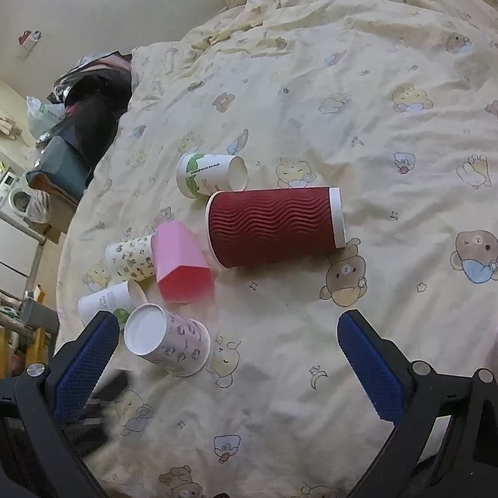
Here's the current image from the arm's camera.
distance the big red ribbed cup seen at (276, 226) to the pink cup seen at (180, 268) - 110 millimeters
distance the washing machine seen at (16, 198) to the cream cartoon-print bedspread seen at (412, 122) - 3260 millimeters
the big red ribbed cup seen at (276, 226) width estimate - 72 millimeters
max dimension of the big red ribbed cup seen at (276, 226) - 128 millimeters
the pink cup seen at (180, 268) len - 109 millimeters
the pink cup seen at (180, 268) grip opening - 58 millimeters
